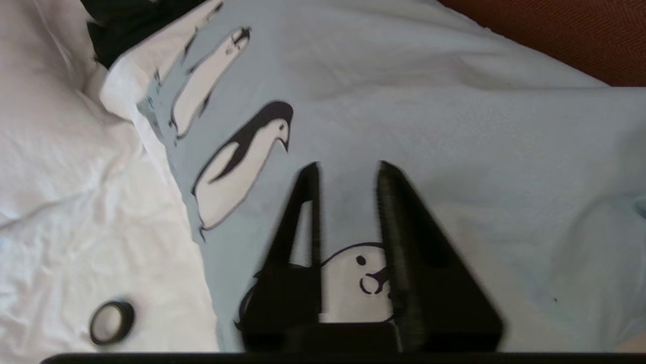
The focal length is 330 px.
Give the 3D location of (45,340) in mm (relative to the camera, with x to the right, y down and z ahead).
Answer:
(-391, 220, 453)

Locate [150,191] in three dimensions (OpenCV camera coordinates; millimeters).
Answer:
(-302, 13, 562)

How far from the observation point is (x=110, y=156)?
60.8cm

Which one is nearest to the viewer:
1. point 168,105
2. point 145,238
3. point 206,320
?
point 168,105

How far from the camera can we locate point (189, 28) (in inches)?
22.78

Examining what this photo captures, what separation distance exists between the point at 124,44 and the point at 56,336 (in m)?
0.579

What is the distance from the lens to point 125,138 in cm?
62.8

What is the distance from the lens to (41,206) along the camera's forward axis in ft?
1.921

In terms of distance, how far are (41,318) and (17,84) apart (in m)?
0.413

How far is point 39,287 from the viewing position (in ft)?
1.651

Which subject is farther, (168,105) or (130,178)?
(130,178)

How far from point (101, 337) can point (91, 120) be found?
0.409 metres

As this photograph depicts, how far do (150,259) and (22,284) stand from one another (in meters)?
0.223

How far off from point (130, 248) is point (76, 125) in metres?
0.272

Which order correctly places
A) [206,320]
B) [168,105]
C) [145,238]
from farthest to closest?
[145,238] → [206,320] → [168,105]

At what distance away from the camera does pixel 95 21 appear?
82.1cm

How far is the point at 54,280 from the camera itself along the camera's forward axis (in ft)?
1.655

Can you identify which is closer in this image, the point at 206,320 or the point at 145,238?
the point at 206,320

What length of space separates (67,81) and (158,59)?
27.3 centimetres

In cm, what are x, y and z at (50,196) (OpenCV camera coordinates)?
(-49.8, 2.4, 58.4)

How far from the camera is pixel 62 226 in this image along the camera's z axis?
0.562 meters

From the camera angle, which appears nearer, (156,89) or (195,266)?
(156,89)

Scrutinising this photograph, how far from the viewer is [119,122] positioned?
64.6 centimetres
